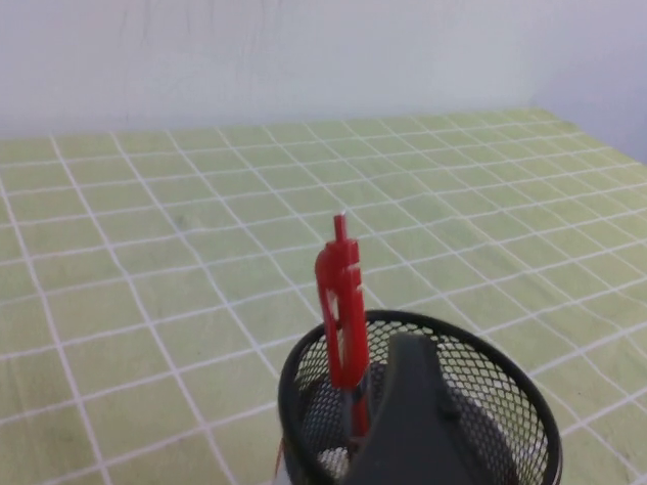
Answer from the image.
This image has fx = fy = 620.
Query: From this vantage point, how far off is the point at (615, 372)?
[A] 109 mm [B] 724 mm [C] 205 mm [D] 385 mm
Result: [D]
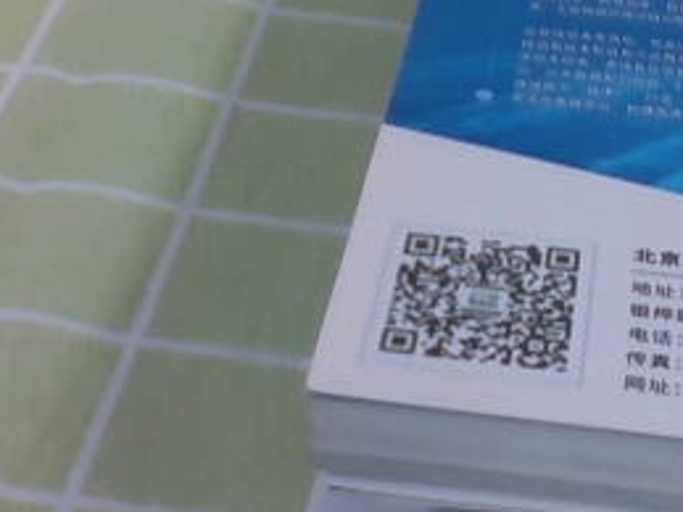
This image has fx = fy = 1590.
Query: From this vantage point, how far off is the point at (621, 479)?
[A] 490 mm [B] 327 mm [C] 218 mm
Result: [C]
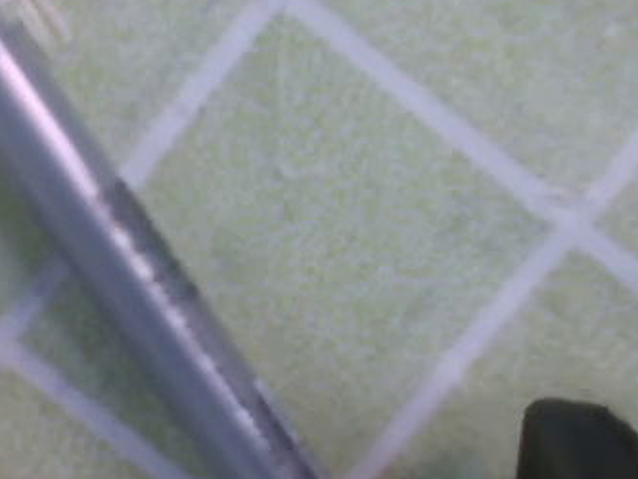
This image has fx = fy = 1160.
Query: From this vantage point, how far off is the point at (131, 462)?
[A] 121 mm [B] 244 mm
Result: [A]
